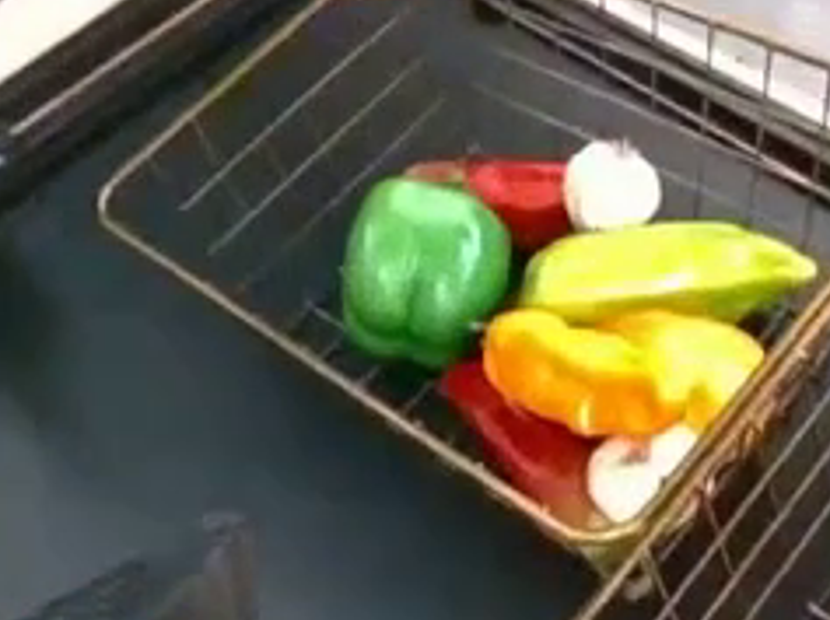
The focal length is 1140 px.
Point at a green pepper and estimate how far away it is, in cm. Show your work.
Position in the image: (432, 246)
Edge pixels: (412, 359), (441, 186)
Apparent span = sqrt((441 - 412)^2 + (359 - 186)^2) = 175 px
True span: about 8.0 cm
Distance from the camera = focal length * true span / apparent span = 1140 * 8.0 / 175 = 52.1 cm
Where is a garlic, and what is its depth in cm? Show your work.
Position in the image: (611, 183)
Edge pixels: (565, 185), (660, 185)
Apparent span = 660 - 565 = 95 px
True span: about 4.4 cm
Distance from the camera = focal length * true span / apparent span = 1140 * 4.4 / 95 = 52.8 cm
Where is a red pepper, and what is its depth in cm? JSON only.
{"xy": [534, 450], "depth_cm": 47.4}
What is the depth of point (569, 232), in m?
0.57
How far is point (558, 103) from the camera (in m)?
0.64
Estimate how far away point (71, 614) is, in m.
0.08
